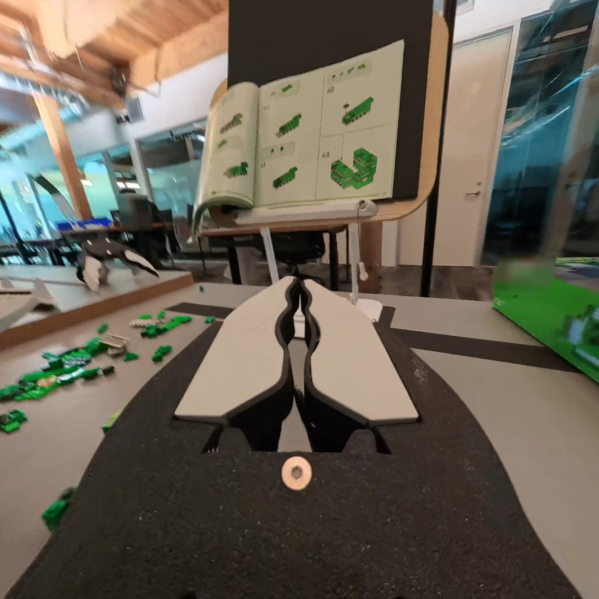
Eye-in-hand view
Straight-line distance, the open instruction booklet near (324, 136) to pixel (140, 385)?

Roughly 37.2cm

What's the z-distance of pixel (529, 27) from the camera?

Roughly 251.4cm

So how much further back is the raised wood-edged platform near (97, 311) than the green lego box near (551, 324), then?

Roughly 21.8cm

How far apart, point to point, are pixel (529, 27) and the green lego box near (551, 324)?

Roughly 408.4cm

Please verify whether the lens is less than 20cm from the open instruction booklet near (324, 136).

No

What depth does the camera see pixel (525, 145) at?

Roughly 285.4cm

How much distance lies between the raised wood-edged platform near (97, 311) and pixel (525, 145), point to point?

Roughly 418.4cm

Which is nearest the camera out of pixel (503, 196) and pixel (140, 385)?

Pixel (140, 385)

